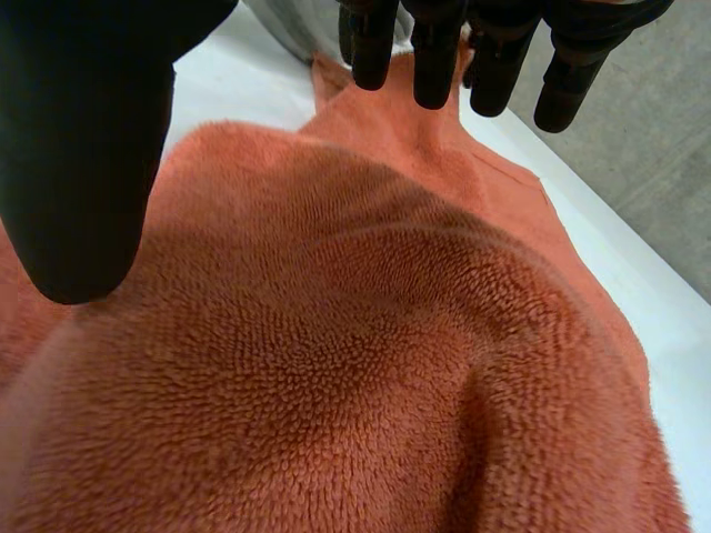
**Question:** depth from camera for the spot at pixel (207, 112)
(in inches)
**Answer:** The spot at pixel (207, 112) sits about 11.2 inches away.

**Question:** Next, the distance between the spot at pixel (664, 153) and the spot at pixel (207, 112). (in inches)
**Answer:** Just about 24.5 inches.

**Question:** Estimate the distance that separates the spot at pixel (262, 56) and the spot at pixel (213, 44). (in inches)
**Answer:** They're about 1.6 inches apart.

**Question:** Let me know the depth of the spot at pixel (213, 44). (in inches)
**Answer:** Maybe 13.5 inches.

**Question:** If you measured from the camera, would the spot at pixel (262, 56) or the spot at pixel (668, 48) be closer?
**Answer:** Closer: the spot at pixel (262, 56)

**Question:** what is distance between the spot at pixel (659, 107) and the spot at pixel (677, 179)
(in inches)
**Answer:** About 4.1 inches apart.

